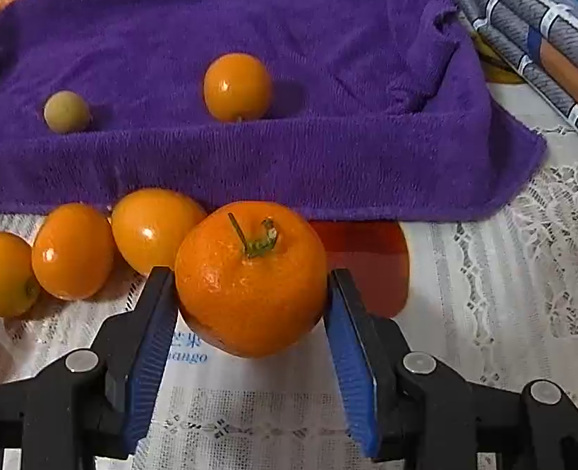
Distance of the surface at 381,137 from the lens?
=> 14.0 centimetres
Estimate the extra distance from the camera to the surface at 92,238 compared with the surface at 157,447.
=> 2.3 centimetres
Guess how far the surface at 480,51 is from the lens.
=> 21.9 centimetres
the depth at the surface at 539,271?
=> 13.9 centimetres
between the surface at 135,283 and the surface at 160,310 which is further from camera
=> the surface at 135,283
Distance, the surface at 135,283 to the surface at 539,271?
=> 14.9 centimetres
